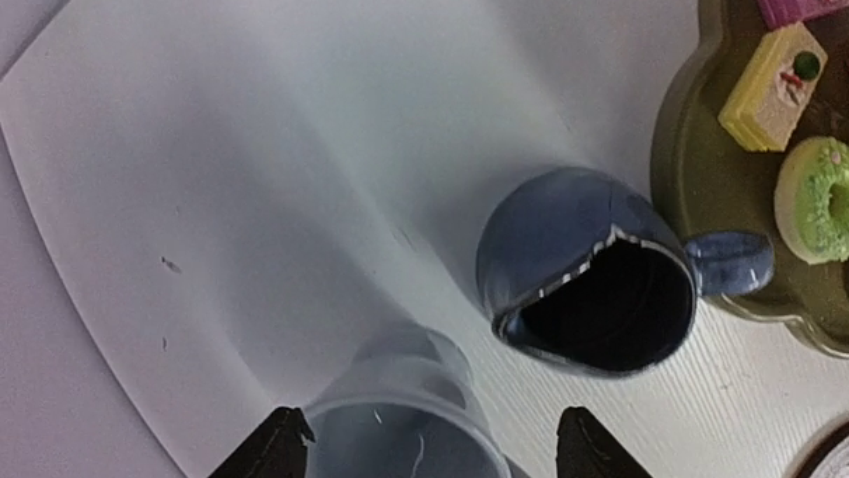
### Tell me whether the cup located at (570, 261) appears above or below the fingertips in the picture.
Above.

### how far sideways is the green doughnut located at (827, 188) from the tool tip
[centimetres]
20.0 cm to the right.

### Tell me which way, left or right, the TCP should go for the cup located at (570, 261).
Right.

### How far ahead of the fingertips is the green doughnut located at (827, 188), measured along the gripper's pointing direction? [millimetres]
107 mm.

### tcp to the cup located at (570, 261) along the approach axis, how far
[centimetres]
6.3 cm.

